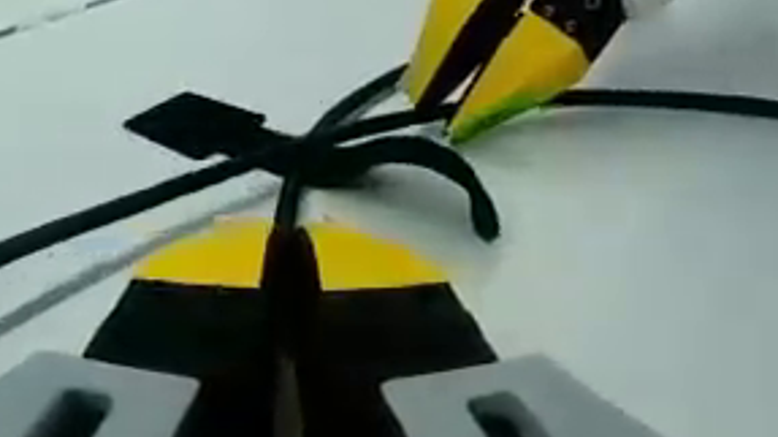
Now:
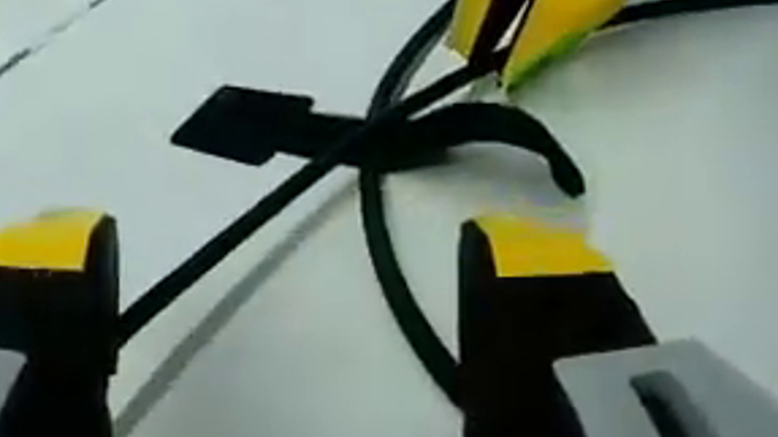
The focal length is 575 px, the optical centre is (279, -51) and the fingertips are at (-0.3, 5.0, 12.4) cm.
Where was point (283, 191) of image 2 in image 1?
[193, 178]
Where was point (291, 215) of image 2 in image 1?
[203, 202]
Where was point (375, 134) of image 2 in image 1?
[302, 149]
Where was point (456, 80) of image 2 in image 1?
[399, 120]
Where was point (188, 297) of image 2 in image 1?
[81, 242]
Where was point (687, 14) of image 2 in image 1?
[645, 108]
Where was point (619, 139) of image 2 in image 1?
[550, 205]
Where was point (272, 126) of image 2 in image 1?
[220, 130]
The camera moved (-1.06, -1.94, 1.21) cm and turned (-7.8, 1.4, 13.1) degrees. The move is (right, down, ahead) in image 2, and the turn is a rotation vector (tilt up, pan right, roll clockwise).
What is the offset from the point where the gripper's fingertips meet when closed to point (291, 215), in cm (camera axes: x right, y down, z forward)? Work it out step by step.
Match in image 1: (203, 202)
Lens distortion: large, but it has little effect on this depth
Without the rotation = (203, 202) rotated by (7.8, -1.4, -13.1) degrees = (241, 126)
Shift in y = 126 − 215 = -89 px
Pixels from centre = 126 − (-51) = 177 px
Depth = (focal length × move down − pixels from centre × move ahead) ÷ shift = (575 × (-1.94) − 177 × 1.21) ÷ (-89) = (-1115.5 − 214.17) ÷ (-89) = -1329.67 ÷ (-89) = 14.9 cm
Right of the camera ≈ 0.3 cm
Down from the camera ≈ 7.5 cm
From the fingertips = (right, down, depth) − fingertips = (0.3, 7.5, 14.9) − (-0.3, 5.0, 12.4) = (0.6, 2.5, 2.5) cm
Is that point where the fingertips would close? no
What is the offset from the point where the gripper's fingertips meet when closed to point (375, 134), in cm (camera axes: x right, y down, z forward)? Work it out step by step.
Match in image 1: (302, 149)
Lens distortion: small
Without the rotation = (302, 149) rotated by (7.8, -1.4, -13.1) degrees = (322, 57)
Shift in y = 57 − 134 = -77 px
Pixels from centre = 57 − (-51) = 108 px
Depth = (focal length × move down − pixels from centre × move ahead) ÷ shift = (575 × (-1.94) − 108 × 1.21) ÷ (-77) = (-1115.5 − 130.68) ÷ (-77) = -1246.18 ÷ (-77) = 16.2 cm
Right of the camera ≈ 2.8 cm
Down from the camera ≈ 5.5 cm
From the fingertips = (right, down, depth) − fingertips = (2.8, 5.5, 16.2) − (-0.3, 5.0, 12.4) = (3.1, 0.5, 3.8) cm
Is that point where the fingertips would close? no
